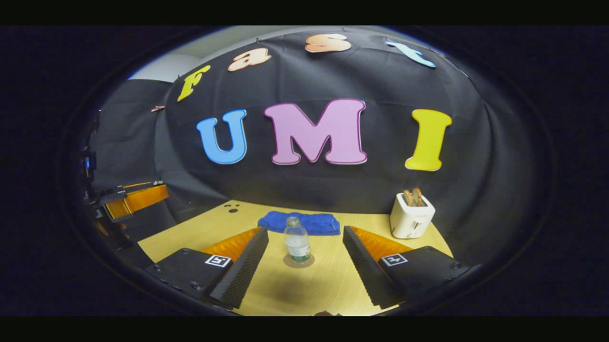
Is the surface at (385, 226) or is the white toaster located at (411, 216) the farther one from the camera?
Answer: surface at (385, 226)
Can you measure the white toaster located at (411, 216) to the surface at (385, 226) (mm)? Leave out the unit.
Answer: 161
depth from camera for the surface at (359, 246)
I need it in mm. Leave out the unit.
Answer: 103
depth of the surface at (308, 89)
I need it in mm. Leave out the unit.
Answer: 498
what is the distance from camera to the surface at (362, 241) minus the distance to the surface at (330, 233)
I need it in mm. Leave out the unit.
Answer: -444
